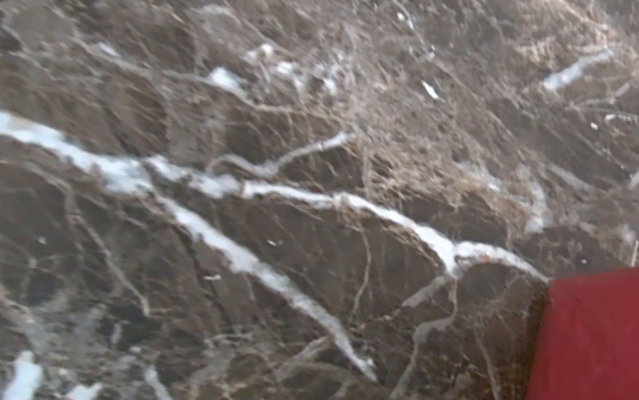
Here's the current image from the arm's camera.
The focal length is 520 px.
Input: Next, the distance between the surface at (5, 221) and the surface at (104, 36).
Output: 2.2 inches
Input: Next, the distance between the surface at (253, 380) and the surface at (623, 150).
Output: 6.5 inches
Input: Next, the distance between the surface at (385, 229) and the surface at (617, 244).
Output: 3.8 inches
